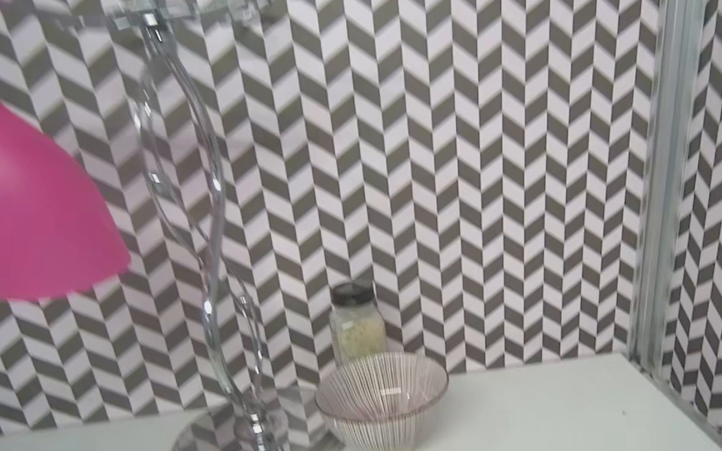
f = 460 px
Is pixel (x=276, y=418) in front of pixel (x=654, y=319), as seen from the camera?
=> yes
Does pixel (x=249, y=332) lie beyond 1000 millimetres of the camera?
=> no
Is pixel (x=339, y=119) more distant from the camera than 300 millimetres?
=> yes
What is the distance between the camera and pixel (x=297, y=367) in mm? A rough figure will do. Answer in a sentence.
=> Pixel (x=297, y=367) sits about 552 millimetres away.
